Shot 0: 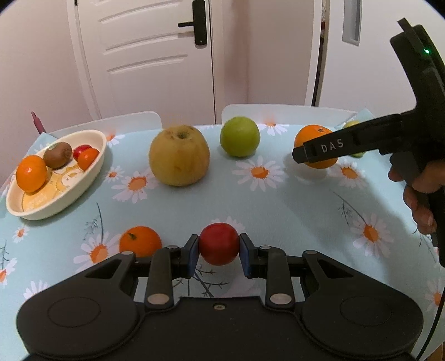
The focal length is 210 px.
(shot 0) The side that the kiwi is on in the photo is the left.
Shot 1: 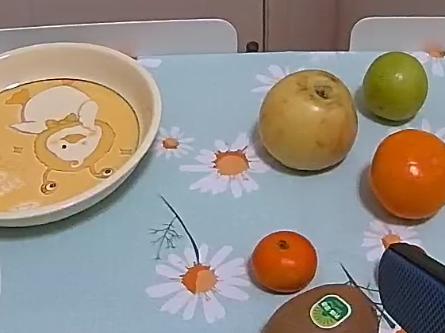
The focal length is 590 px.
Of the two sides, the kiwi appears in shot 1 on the right.
